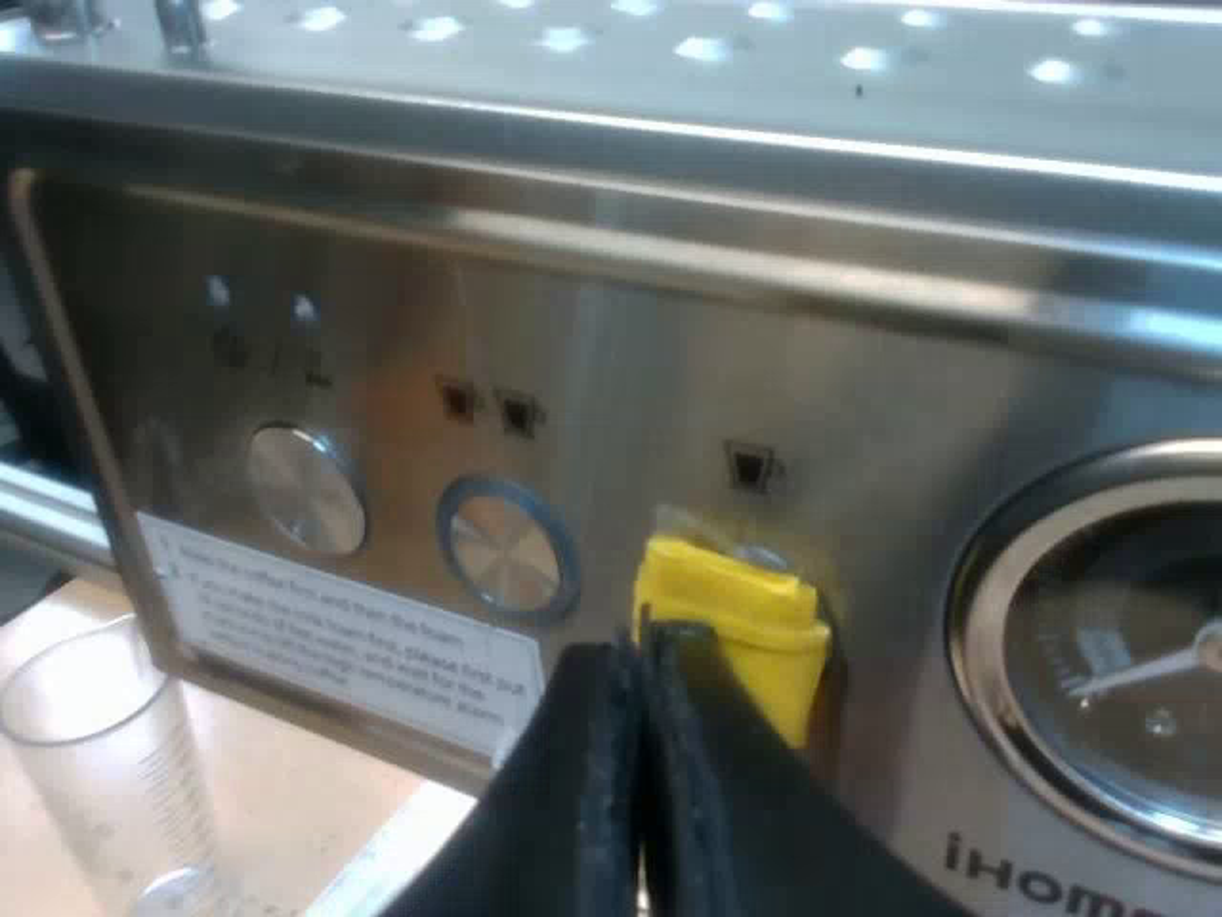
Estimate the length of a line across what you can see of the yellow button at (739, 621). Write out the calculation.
True size ≈ 2.2 cm
Edge pixels: (645, 554), (820, 680)
Apparent size = √((820 - 645)² + (680 - 554)²) = 216 px
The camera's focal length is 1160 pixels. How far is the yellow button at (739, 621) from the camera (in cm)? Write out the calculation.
Distance from the camera = focal length × true size / apparent size = 1160 × 2.2 / 216 = 11.8 cm
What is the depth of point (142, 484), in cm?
16.8
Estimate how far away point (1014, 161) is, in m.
0.09
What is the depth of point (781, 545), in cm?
11.6
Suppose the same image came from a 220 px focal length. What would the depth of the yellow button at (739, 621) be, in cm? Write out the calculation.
Distance from the camera = focal length × true size / apparent size = 220 × 2.2 / 216 = 2.2 cm
